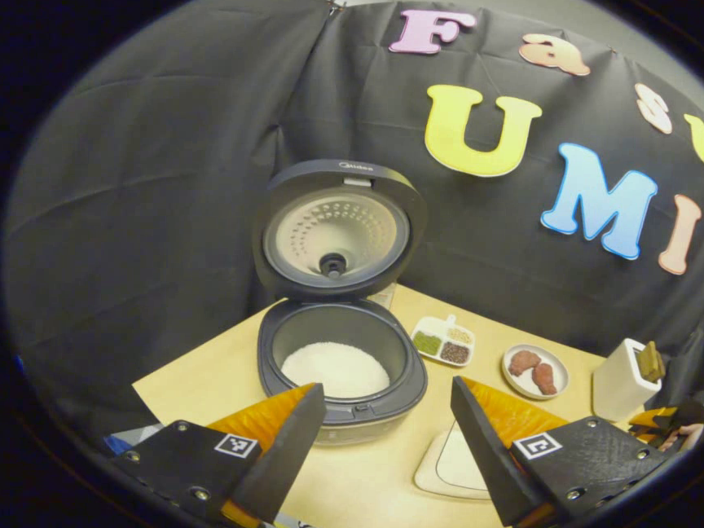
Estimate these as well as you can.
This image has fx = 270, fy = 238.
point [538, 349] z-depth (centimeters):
55.3
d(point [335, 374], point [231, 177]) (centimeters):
78.5
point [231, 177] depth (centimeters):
79.6
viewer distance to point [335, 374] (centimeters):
40.9
